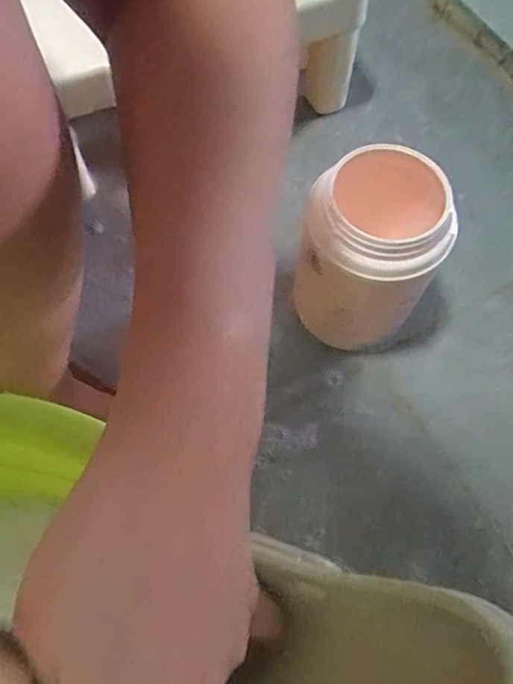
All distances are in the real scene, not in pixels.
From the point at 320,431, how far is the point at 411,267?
0.20 meters

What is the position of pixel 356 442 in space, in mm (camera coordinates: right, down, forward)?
(100, 102, 508)

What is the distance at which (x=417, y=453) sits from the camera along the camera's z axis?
0.50 metres

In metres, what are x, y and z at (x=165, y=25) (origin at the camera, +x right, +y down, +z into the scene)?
(-0.042, -0.148, 0.235)

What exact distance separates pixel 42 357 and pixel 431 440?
0.37 metres

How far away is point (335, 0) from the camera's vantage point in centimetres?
52.2

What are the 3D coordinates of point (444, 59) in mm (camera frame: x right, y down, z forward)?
(275, -413, 736)

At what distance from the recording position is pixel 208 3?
0.21 meters

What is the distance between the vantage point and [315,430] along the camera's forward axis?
1.682 feet

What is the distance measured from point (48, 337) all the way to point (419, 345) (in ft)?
1.24

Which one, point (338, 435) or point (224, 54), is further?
point (338, 435)

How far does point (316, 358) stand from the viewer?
1.746 feet

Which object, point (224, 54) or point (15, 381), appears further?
point (15, 381)

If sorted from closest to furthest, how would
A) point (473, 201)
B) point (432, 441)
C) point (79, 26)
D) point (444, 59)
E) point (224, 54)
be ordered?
1. point (224, 54)
2. point (79, 26)
3. point (432, 441)
4. point (473, 201)
5. point (444, 59)

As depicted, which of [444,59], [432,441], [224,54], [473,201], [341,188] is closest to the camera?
[224,54]

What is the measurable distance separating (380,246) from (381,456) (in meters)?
0.22

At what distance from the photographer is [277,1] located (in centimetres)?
20.1

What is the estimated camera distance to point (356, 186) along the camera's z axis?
0.45 m

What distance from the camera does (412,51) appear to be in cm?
75.6

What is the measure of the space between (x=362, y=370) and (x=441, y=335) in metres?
0.10

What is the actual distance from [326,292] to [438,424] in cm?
18.1

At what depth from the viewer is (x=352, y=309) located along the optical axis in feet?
1.56

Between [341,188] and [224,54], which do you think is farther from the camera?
[341,188]
